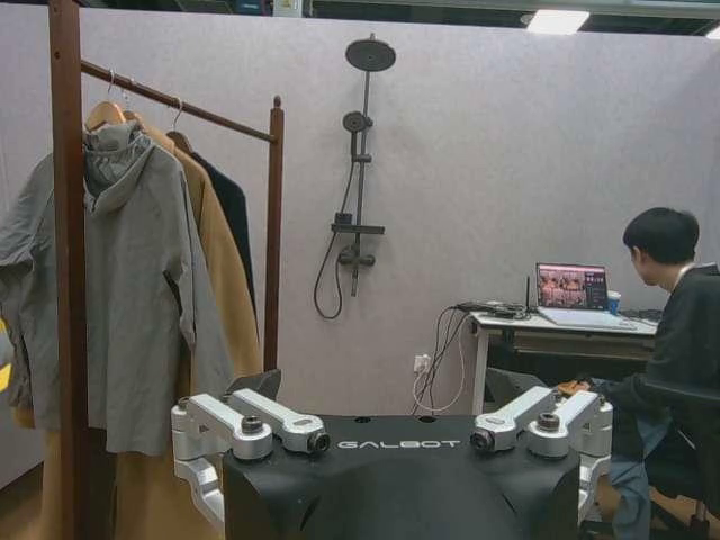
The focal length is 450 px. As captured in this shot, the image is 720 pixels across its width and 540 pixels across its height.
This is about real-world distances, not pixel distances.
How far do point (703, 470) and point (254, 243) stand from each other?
2.032 meters

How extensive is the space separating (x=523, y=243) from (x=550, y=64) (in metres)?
0.916

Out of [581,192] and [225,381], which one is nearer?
[225,381]

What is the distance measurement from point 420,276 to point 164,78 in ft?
5.569

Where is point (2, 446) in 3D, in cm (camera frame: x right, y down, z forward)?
(-125.1, 59.4, 153.1)

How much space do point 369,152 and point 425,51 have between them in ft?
1.911

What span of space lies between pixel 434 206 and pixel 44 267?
177.9 cm

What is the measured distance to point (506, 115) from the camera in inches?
89.03

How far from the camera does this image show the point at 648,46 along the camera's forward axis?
2204 millimetres

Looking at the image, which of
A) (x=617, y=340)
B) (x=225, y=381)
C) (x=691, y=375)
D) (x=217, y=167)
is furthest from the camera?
(x=217, y=167)

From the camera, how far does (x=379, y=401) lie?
7.983 ft

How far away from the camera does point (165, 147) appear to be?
93.3 centimetres

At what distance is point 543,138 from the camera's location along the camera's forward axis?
2267 millimetres

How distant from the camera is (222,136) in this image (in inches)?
90.70

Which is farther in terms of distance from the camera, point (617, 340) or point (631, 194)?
point (631, 194)

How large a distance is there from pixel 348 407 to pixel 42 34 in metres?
2.521

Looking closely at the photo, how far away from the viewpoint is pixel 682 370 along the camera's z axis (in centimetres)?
126.4

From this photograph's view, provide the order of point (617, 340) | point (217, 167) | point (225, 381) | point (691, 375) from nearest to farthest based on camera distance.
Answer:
point (225, 381) < point (691, 375) < point (617, 340) < point (217, 167)

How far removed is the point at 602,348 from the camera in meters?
1.875

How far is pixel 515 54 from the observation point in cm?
223.0

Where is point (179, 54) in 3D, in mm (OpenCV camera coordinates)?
(-947, -1153, 2282)

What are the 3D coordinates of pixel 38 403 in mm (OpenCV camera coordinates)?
(-652, 257, 884)

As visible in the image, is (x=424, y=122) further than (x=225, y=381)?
Yes
